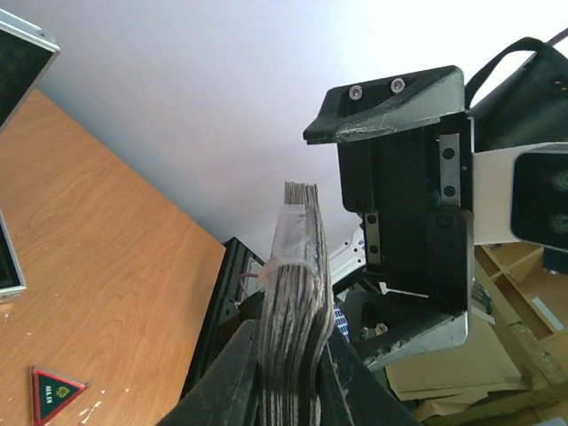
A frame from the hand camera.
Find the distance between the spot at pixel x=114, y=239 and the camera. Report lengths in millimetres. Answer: 602 mm
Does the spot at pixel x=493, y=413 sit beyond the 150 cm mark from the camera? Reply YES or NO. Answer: YES
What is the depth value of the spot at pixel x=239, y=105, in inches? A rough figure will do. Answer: 29 in
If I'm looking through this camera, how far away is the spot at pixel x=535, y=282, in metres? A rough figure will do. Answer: 3.68 m
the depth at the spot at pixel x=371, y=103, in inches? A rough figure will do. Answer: 6 in
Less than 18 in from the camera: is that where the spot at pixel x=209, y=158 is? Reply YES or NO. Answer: NO
